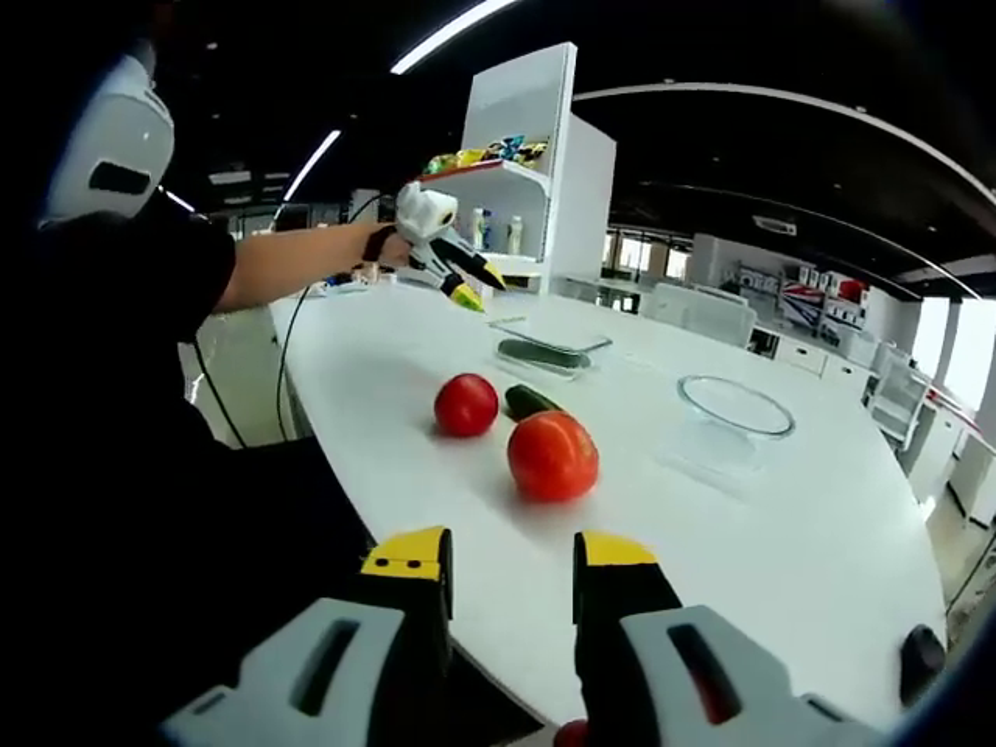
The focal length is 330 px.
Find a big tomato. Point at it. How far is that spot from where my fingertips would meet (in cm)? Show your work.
Where the fingertips would meet: pixel (544, 508), depth ≈ 12.8 cm
Big tomato: pixel (553, 455), depth ≈ 24.0 cm
Forward = object depth − fingertip depth = 24.0 − 12.8 = 11.2 cm
Right of the fingertips ≈ 1.6 cm
Down from the fingertips ≈ 0.5 cm
Distance = √(forward² + right² + down²) = √(11.2² + 1.6² + 0.5²) = 11.3 cm
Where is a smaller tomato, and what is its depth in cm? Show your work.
Pixel: (466, 405)
Edge pixels: (434, 406), (498, 406)
Span in the image = 498 − 434 = 64 px
Real span ≈ 6.8 cm
Distance = focal length × real span / span in the image = 330 × 6.8 / 64 = 35.1 cm
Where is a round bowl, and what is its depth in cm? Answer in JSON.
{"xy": [735, 408], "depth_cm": 40.9}
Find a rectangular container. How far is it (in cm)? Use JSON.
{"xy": [545, 355], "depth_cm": 54.5}
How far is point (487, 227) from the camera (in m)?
1.502
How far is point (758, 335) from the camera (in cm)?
208.9
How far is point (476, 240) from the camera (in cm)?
122.2
